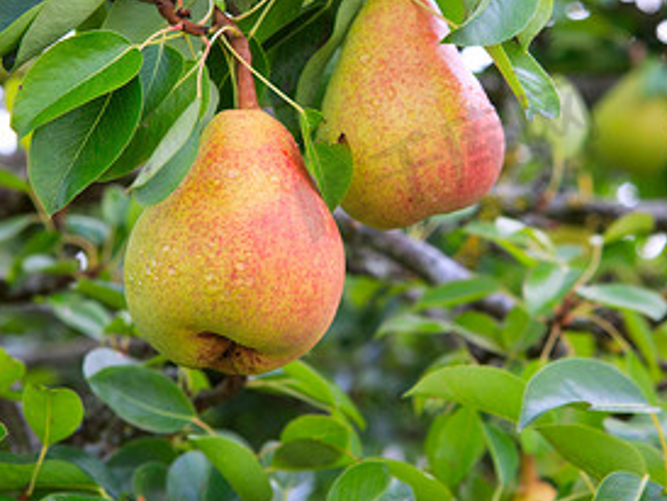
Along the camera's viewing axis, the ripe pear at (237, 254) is 22.0 in out.
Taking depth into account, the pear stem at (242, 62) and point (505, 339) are 11.2 in apart.
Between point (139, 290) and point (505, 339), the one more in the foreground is point (139, 290).
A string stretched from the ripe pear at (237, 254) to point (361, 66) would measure 3.9 in.
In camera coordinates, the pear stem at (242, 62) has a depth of 23.6 in.
